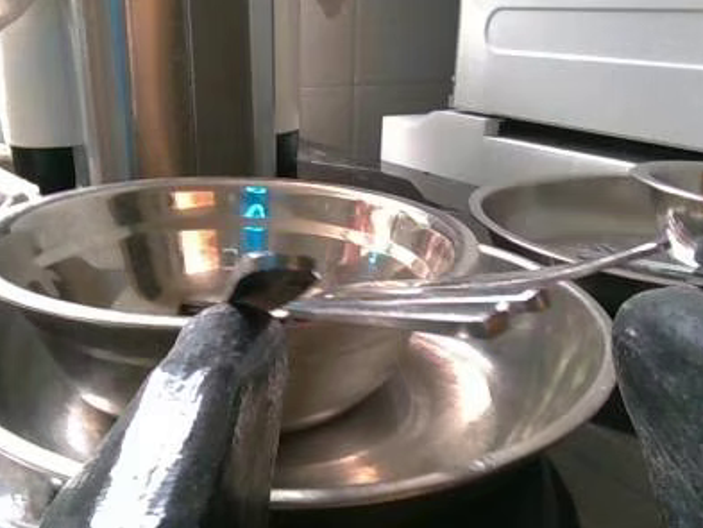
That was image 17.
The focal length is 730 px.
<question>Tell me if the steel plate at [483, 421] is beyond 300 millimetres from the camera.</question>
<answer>no</answer>
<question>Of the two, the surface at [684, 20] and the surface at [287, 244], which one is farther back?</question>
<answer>the surface at [684, 20]</answer>
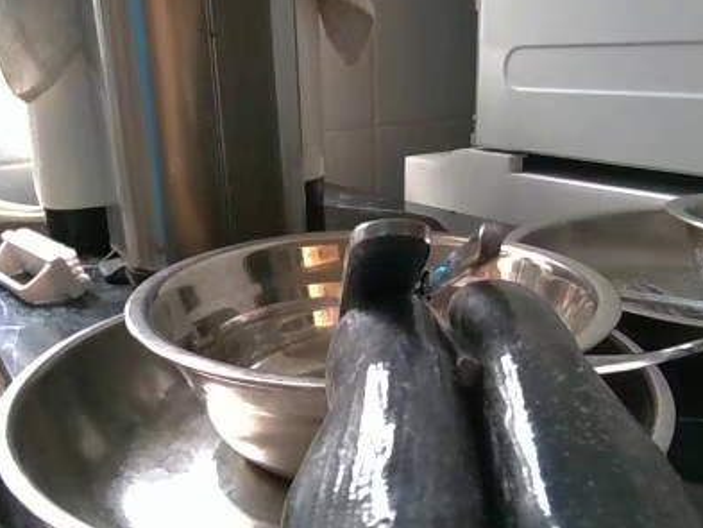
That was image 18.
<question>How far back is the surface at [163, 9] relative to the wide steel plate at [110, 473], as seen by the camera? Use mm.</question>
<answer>roughly 158 millimetres</answer>
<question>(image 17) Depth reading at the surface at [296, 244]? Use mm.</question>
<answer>roughly 239 millimetres</answer>
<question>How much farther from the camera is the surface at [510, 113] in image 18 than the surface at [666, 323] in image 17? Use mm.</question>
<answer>468 millimetres</answer>
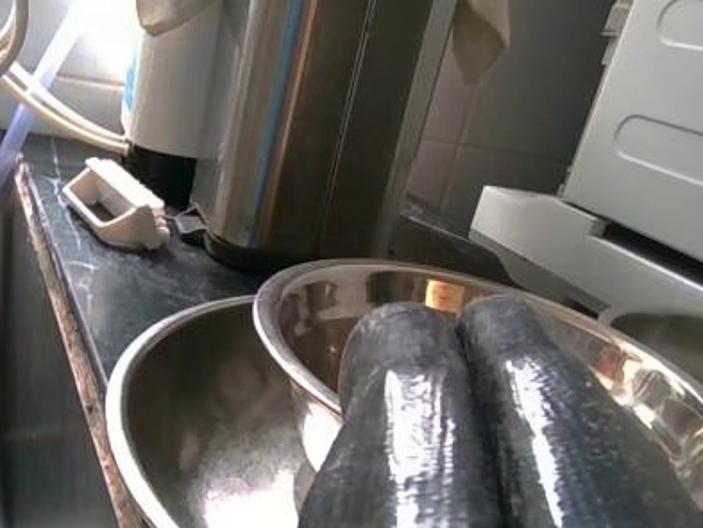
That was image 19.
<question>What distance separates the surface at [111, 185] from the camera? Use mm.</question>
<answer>roughly 371 millimetres</answer>
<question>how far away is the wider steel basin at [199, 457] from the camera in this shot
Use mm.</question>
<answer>roughly 188 millimetres</answer>
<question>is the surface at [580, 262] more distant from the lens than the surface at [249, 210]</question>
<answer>yes</answer>
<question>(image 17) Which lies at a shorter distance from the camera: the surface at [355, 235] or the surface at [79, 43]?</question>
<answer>the surface at [355, 235]</answer>
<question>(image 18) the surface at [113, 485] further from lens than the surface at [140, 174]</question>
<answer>no</answer>
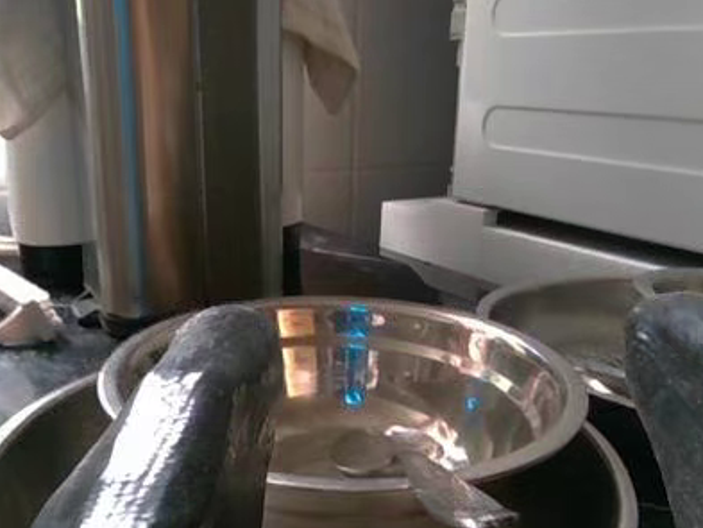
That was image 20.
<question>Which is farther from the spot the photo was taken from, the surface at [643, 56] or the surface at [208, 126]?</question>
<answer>the surface at [643, 56]</answer>
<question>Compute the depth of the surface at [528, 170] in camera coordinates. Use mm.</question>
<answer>roughly 533 millimetres</answer>
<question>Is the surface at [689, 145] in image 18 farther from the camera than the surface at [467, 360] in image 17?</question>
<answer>yes</answer>
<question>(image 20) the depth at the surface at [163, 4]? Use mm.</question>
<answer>roughly 349 millimetres</answer>
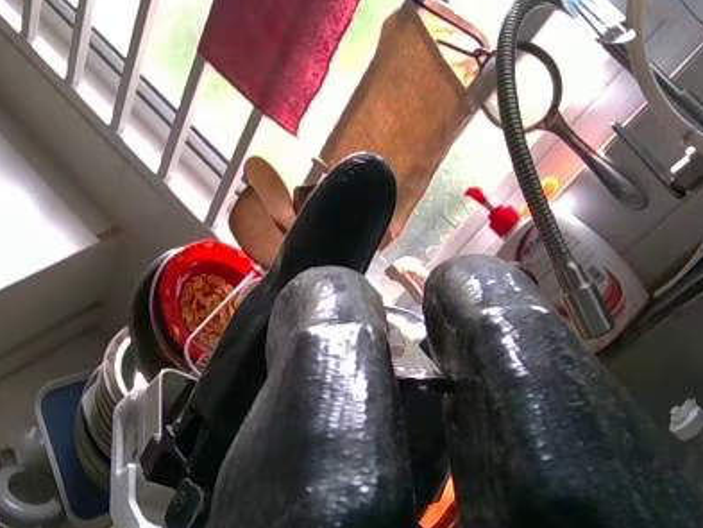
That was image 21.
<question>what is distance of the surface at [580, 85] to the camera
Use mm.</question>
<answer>roughly 644 millimetres</answer>
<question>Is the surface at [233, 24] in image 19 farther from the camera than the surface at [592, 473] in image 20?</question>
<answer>yes</answer>
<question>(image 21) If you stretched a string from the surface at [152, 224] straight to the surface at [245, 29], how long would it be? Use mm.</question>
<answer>roughly 344 millimetres</answer>
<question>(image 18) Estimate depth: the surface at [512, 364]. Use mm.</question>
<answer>roughly 72 millimetres</answer>
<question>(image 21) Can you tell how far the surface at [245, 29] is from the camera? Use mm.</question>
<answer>roughly 802 millimetres</answer>
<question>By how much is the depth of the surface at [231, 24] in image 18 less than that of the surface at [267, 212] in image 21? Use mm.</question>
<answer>448 millimetres</answer>
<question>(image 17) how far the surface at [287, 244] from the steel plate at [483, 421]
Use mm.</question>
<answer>roughly 88 millimetres</answer>
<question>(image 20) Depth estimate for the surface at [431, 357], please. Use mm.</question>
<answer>roughly 252 millimetres</answer>
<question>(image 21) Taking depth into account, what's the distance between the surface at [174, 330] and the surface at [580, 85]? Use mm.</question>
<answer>roughly 505 millimetres</answer>
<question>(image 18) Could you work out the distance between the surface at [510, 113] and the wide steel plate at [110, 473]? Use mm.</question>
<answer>roughly 442 millimetres</answer>
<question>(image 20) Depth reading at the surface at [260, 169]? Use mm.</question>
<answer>roughly 389 millimetres</answer>
